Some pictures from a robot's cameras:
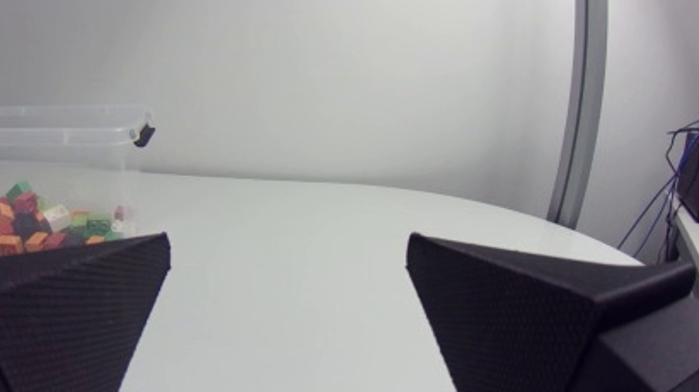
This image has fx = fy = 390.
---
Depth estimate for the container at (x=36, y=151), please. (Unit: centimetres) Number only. 29.8
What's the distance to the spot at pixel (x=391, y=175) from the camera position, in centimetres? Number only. 85.0
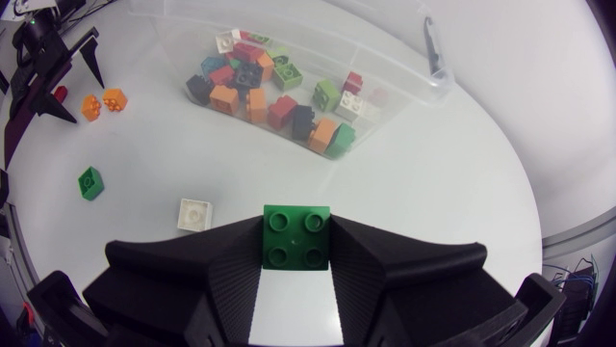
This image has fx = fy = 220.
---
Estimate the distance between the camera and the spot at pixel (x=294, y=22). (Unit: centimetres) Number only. 10.6
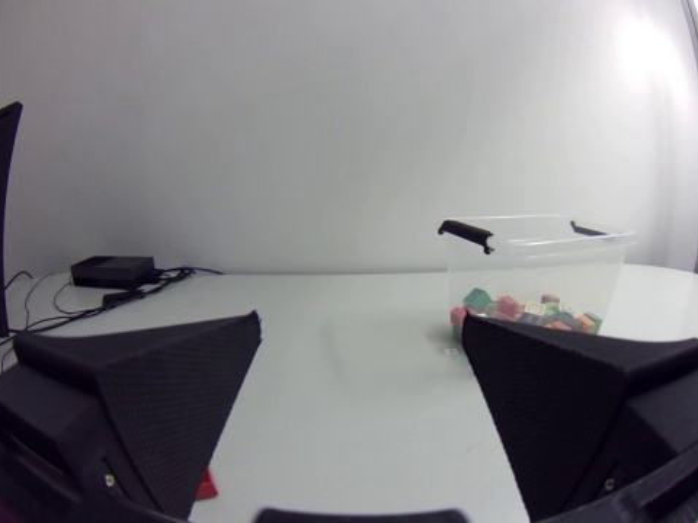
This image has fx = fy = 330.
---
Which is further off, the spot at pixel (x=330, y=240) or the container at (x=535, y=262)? spot at pixel (x=330, y=240)
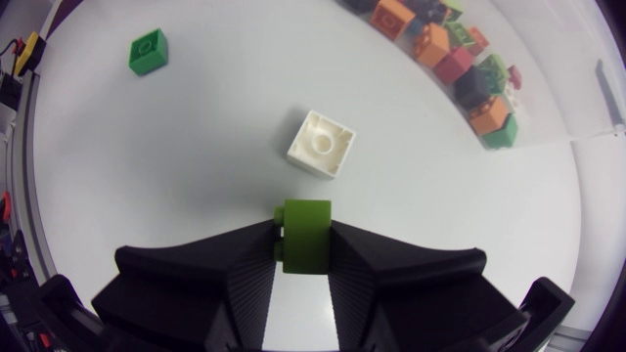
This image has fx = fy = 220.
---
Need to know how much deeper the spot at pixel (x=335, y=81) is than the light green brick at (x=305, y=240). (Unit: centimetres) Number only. 7.3
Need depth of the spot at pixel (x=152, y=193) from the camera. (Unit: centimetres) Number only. 13.6
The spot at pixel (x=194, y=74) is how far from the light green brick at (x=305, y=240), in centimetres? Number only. 15.4
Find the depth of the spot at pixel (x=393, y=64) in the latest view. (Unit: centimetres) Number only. 17.5
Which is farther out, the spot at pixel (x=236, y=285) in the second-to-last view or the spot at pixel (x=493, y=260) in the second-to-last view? spot at pixel (x=236, y=285) in the second-to-last view
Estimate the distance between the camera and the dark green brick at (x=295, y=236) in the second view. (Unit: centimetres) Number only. 9.4
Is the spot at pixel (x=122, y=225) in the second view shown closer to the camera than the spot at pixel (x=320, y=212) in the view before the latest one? Yep.
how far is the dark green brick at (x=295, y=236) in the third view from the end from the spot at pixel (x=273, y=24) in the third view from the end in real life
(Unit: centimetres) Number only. 11.6
